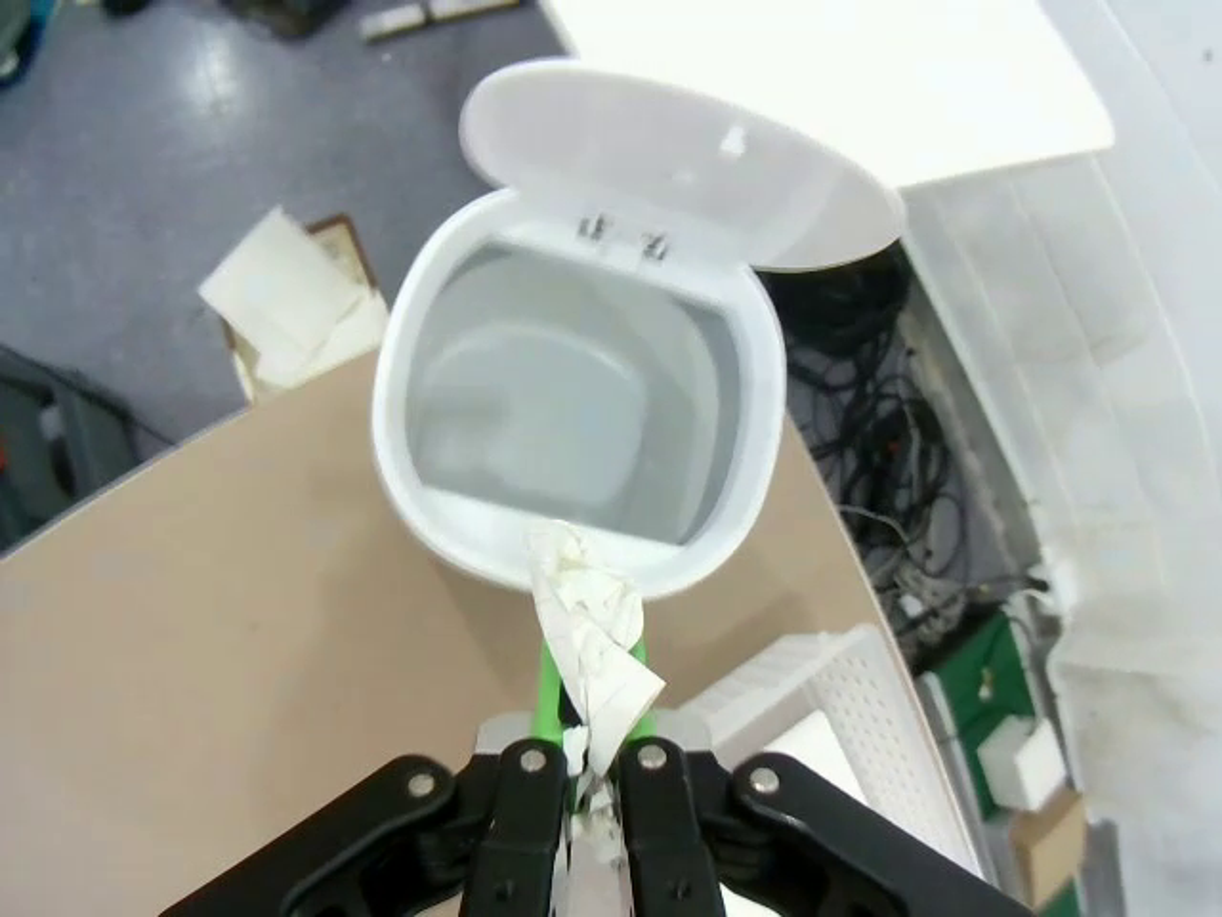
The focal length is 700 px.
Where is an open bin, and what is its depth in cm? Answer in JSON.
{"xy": [573, 411], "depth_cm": 35.4}
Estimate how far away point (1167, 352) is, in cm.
92.7
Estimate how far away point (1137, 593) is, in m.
1.176
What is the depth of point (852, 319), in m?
1.355
